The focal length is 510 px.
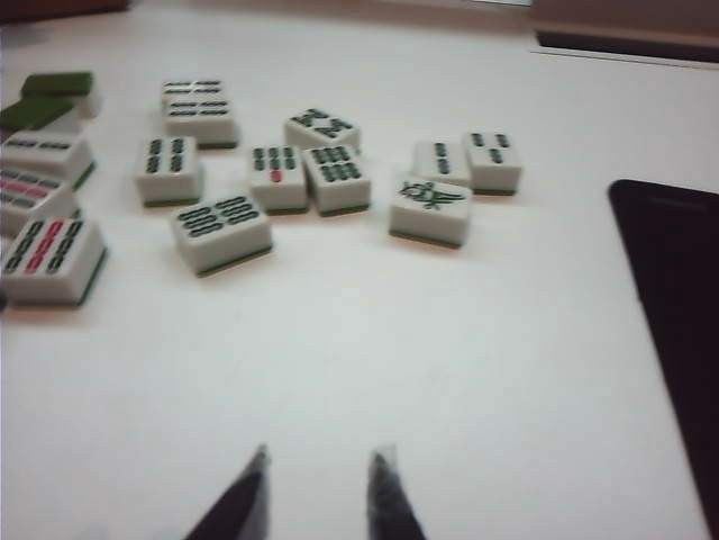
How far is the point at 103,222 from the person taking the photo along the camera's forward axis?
291 mm

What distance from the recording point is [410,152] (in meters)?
0.37

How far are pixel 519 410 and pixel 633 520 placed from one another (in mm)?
54

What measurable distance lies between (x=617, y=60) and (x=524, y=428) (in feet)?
1.52

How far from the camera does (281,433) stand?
0.659 ft

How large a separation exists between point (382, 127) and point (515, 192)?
120 millimetres

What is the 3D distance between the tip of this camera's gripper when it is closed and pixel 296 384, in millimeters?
126

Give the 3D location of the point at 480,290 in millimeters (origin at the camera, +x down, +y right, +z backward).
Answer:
(10, 58, -267)

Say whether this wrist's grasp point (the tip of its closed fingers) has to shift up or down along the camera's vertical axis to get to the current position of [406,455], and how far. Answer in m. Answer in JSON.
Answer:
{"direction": "down", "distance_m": 0.033}

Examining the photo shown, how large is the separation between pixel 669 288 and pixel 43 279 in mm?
308

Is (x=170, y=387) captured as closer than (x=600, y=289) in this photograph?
Yes

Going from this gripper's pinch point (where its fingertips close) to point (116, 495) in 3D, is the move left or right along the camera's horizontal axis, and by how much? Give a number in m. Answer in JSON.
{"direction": "left", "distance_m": 0.080}

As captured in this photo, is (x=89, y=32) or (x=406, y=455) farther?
(x=89, y=32)

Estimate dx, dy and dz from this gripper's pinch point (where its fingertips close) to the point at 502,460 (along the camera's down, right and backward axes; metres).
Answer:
(0.035, 0.061, -0.103)

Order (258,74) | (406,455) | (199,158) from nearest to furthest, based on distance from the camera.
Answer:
(406,455), (199,158), (258,74)

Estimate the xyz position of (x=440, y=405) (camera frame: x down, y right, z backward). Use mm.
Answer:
(56, 30, -214)

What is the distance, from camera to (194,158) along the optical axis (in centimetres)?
30.9

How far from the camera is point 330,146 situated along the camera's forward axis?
323mm

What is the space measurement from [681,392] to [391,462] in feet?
0.44

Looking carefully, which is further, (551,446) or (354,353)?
(354,353)

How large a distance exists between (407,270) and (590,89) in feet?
1.02

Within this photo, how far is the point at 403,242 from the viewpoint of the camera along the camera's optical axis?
11.54 inches

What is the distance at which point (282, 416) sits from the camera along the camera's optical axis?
0.21m

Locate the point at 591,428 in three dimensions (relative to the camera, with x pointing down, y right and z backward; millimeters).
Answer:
(64, 92, -211)

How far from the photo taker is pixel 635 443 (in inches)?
8.15

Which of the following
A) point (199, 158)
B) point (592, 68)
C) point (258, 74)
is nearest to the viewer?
point (199, 158)

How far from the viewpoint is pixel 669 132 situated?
1.357 ft
